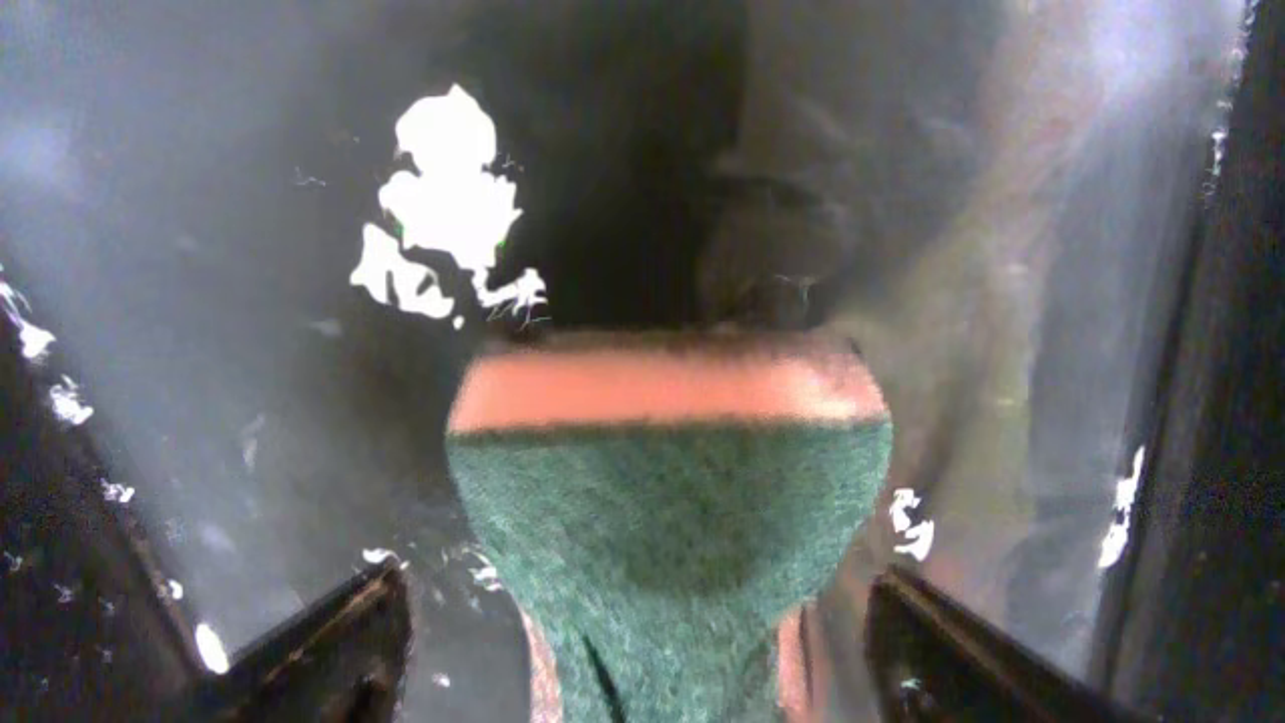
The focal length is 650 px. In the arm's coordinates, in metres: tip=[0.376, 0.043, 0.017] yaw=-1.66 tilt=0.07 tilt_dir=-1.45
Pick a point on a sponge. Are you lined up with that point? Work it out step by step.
Sponge: pixel (663, 501)
Spot straight below the gripper: (635, 598)
Gap right in the picture ≈ 0.002 m
Gap up in the picture ≈ 0.023 m
Picture right, in the arm's axes = (cos(yaw), sin(yaw)) = (cos(-1.66), sin(-1.66)) = (-0.089, -0.996)
Picture up, in the arm's axes = (-sin(yaw), cos(yaw)) = (0.996, -0.089)
Move = gap right × picture right + gap up × picture up = 0.002 × (-0.089, -0.996) + 0.023 × (0.996, -0.089) = (0.023, -0.004) m
Target = tip + move = (0.376, 0.043) + (0.023, -0.004) = (0.399, 0.039) m
Distance to move = √(0.023² + (-0.004)²) = 0.023 m
Lined up (within 0.02 m)? 0.023 ≥ 0.02, so no
